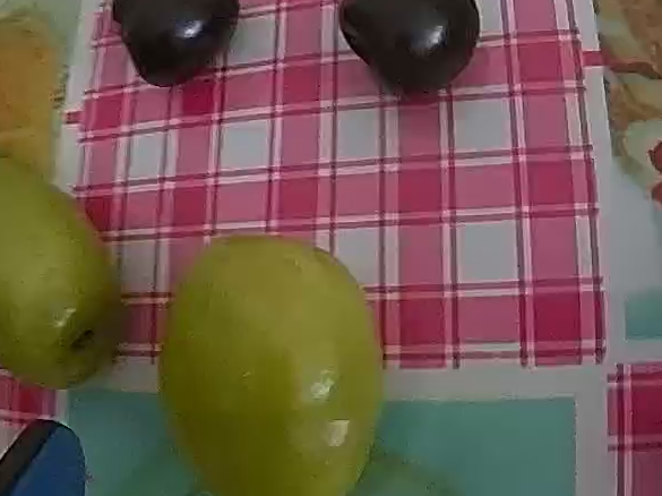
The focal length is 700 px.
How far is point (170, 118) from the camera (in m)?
0.157
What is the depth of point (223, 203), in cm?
14.8
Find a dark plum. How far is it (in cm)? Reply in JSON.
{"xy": [170, 9], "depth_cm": 13.8}
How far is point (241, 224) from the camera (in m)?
0.146
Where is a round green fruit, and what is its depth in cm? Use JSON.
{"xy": [271, 351], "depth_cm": 10.4}
